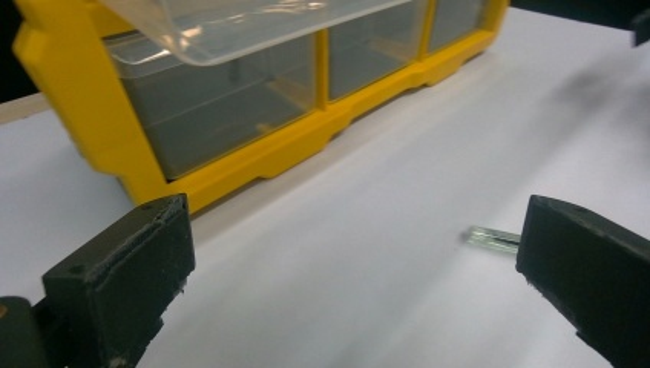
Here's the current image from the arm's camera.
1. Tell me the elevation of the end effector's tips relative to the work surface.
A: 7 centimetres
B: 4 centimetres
A
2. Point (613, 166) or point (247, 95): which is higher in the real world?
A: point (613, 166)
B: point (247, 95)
B
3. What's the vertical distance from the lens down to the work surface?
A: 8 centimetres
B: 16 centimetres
B
